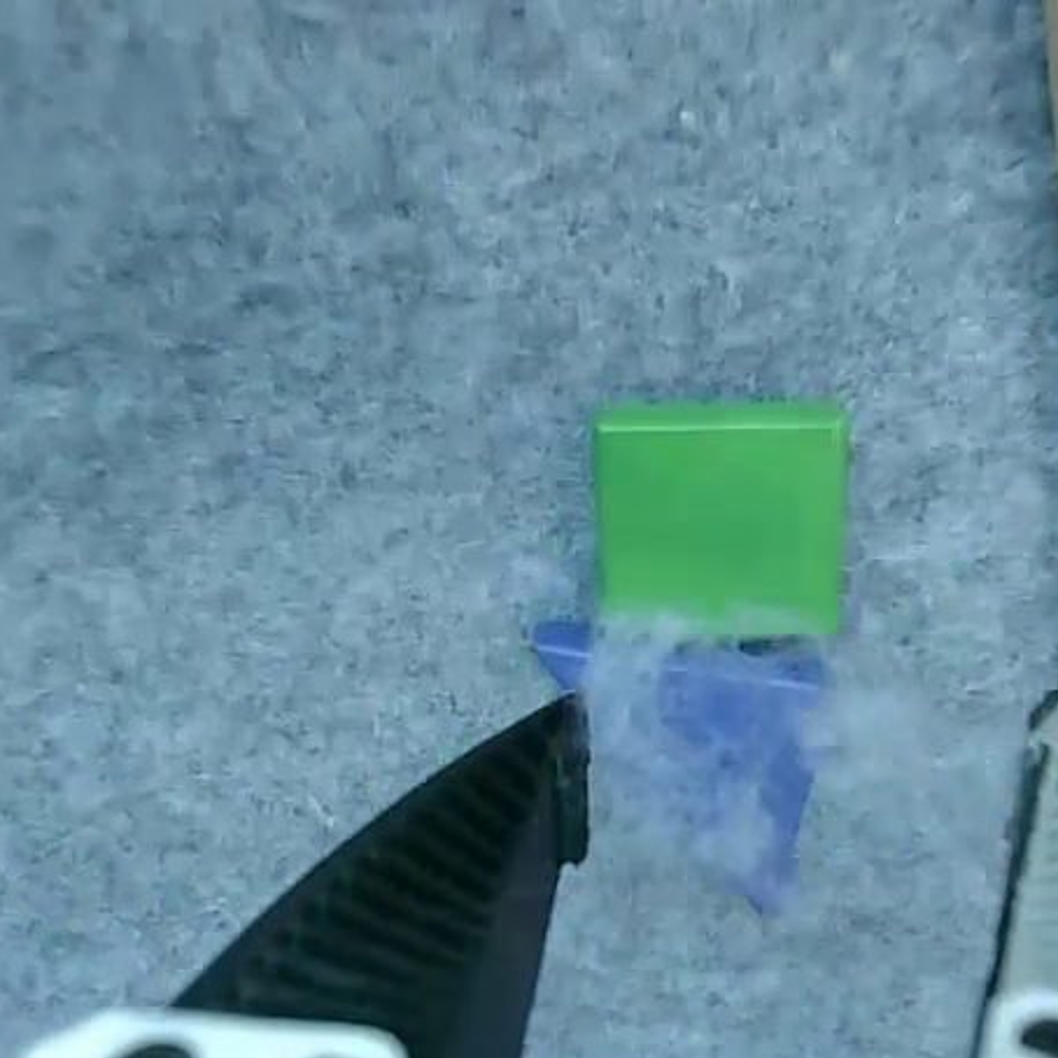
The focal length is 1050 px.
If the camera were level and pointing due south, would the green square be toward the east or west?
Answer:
west
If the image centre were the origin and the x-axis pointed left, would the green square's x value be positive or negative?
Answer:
negative
